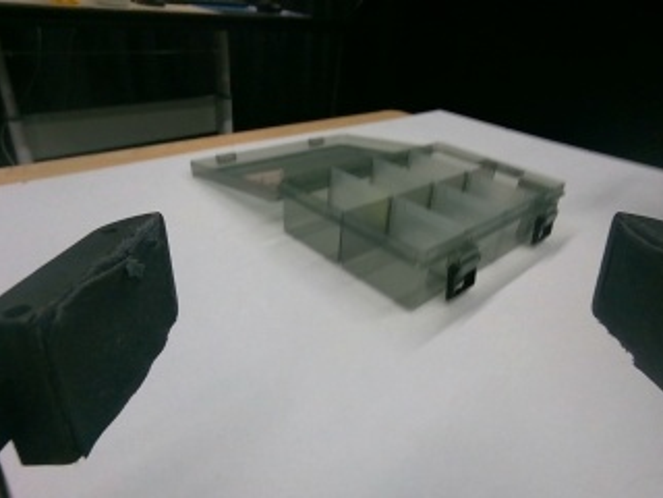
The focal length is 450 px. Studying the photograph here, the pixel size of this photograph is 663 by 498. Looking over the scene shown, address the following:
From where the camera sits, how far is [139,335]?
77 millimetres

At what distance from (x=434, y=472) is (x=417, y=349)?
0.072 metres

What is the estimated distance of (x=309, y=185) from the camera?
344 mm

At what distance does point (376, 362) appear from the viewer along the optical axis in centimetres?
22.7

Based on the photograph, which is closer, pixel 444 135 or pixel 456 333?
pixel 456 333

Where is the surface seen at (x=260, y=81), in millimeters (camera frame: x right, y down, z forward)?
(-380, -896, 2434)

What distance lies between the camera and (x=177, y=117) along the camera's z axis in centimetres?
191.7

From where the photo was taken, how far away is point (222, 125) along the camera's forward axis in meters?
2.023

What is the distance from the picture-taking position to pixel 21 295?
6.2cm

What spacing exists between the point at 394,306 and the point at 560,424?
108 millimetres

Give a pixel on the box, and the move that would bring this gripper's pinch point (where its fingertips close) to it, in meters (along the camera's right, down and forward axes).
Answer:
(423,220), offset (0.051, -0.014, 0.188)

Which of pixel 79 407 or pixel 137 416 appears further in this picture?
pixel 137 416

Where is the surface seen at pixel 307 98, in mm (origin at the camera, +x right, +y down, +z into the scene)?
(-139, -900, 2703)

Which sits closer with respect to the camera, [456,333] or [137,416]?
[137,416]

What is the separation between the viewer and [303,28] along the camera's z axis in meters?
1.528

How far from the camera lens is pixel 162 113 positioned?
6.141 ft

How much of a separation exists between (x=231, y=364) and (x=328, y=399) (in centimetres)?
5.2

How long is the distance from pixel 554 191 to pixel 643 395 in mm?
176
